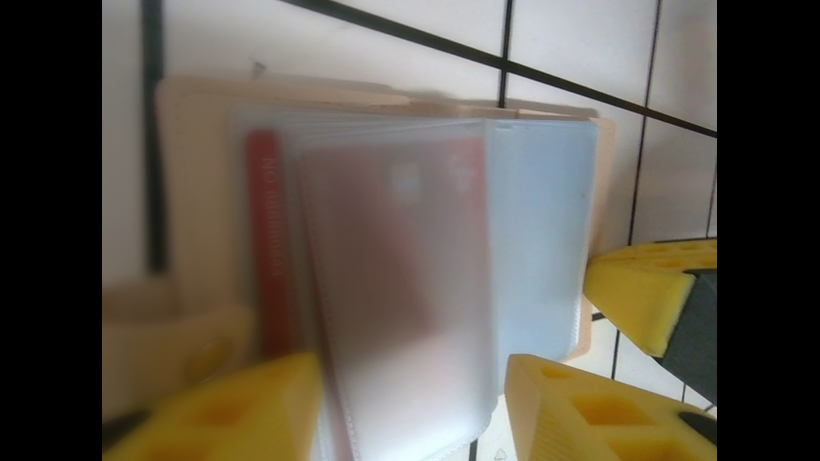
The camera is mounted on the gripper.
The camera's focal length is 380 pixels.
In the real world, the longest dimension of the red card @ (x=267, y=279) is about 51 millimeters.
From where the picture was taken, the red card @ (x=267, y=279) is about 83 millimeters away.
